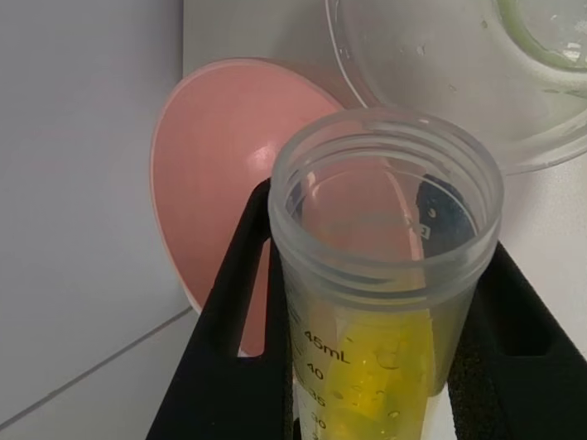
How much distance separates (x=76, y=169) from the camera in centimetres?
31.0

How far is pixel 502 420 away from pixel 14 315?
1.034ft

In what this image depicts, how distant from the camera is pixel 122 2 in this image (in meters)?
0.29

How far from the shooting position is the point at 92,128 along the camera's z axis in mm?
306

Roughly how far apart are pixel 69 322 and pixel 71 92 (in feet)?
0.50

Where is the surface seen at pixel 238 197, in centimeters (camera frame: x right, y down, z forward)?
(-3.0, -1.3, 29.4)

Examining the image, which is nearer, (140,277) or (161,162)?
(161,162)

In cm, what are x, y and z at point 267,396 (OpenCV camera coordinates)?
(-0.3, 2.4, 7.3)

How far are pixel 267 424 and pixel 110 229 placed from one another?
11.95 inches

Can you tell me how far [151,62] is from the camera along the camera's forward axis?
1.051ft

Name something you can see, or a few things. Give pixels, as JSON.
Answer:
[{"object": "beaker", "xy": [518, 26]}]

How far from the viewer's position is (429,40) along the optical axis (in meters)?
0.23

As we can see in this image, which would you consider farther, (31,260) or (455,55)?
(31,260)

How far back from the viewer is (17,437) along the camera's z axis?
35.9 centimetres

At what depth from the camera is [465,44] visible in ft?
0.72

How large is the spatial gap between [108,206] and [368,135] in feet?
0.87

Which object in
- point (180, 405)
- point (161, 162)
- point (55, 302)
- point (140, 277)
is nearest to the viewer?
point (180, 405)

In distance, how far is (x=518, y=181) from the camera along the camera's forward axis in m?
0.24
